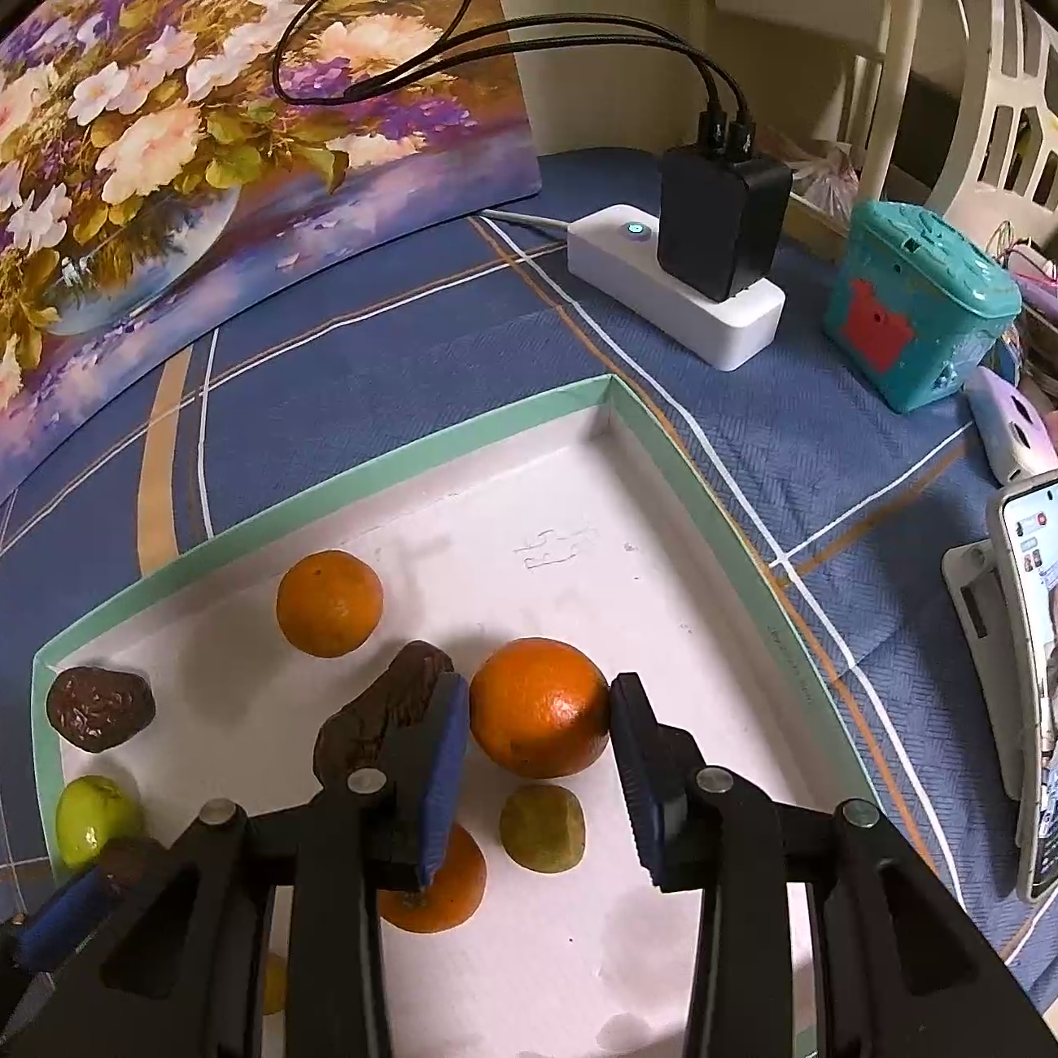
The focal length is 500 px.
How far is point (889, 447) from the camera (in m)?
0.179
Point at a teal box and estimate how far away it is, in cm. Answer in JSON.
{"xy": [922, 303], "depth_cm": 14.1}
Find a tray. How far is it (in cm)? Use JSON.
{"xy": [556, 516], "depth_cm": 17.7}
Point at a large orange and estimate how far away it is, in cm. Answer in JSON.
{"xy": [537, 692], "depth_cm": 11.5}
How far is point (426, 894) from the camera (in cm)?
10.2
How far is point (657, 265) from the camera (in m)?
0.202
